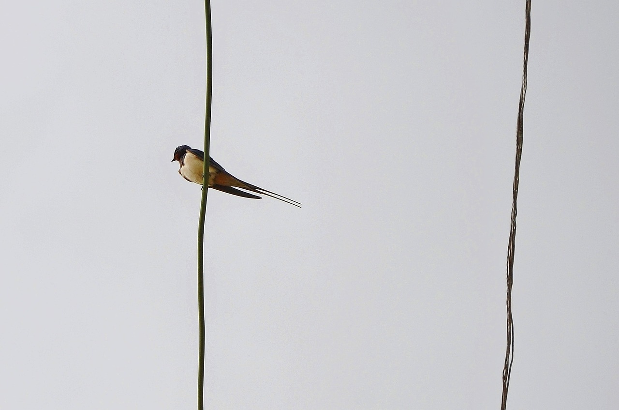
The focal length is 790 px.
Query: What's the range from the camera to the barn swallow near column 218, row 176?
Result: I'd estimate 95.3 centimeters.
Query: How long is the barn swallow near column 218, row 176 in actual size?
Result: It's 17.0 centimeters long.
